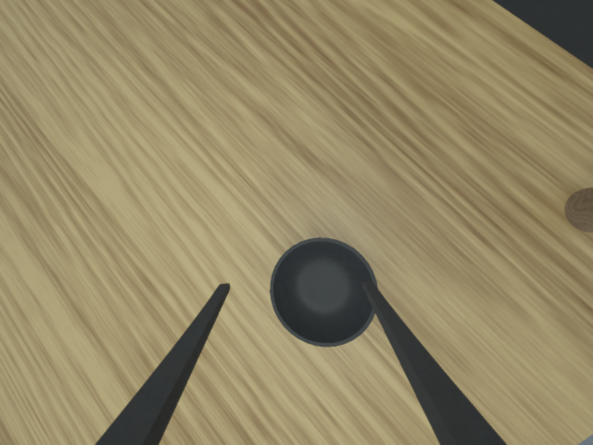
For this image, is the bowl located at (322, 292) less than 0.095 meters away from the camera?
no
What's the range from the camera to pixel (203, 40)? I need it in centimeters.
22.7
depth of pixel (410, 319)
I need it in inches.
7.1
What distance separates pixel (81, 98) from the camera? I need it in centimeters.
25.4
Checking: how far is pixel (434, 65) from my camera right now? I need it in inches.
7.3
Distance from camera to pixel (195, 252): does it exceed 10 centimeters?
yes
